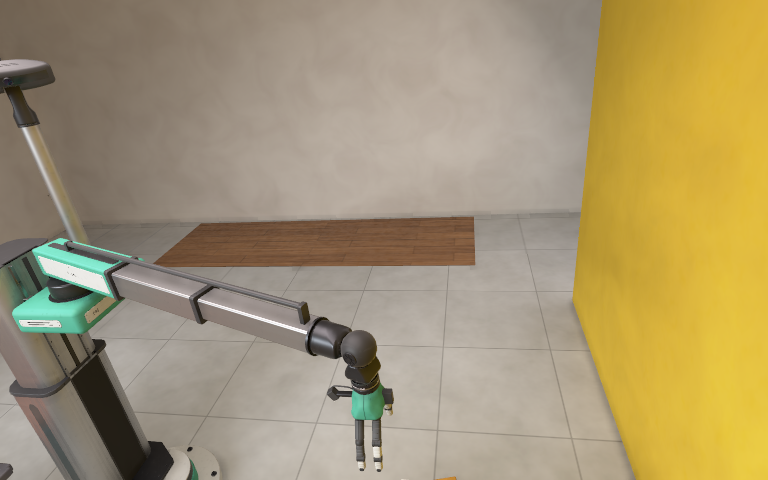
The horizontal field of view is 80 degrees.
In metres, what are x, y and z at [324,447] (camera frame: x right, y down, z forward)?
(-0.279, 0.971, 2.149)

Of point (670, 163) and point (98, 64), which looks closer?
point (670, 163)

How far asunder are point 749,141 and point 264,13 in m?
3.691

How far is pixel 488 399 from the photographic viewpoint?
7.579 feet

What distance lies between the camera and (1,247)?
1.543m

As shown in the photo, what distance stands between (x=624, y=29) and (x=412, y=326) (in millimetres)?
1918

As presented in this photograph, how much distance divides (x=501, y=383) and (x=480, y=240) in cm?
164.7

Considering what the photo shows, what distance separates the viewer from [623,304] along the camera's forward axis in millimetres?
1978

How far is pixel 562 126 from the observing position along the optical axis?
3842 mm

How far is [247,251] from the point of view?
13.422ft

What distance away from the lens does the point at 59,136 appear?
4.654 meters

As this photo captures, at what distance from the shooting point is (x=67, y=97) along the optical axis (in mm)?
4443

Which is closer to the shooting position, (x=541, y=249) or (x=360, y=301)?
(x=360, y=301)

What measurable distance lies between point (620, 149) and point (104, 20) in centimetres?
433.5

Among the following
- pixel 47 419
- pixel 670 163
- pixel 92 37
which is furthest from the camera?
pixel 92 37

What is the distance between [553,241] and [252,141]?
2.852 meters

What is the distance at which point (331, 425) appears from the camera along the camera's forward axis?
226.1 centimetres

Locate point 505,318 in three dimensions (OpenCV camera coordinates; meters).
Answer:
(0.762, 0.493, 2.881)

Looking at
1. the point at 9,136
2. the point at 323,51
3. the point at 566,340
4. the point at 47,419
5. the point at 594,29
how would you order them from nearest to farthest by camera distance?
1. the point at 47,419
2. the point at 566,340
3. the point at 594,29
4. the point at 323,51
5. the point at 9,136

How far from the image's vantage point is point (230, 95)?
417.5 centimetres

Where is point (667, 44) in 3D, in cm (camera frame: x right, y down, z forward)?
(92.7, -63.9, 150.1)

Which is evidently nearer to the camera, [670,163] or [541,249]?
[670,163]

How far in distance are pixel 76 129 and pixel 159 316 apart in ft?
8.388
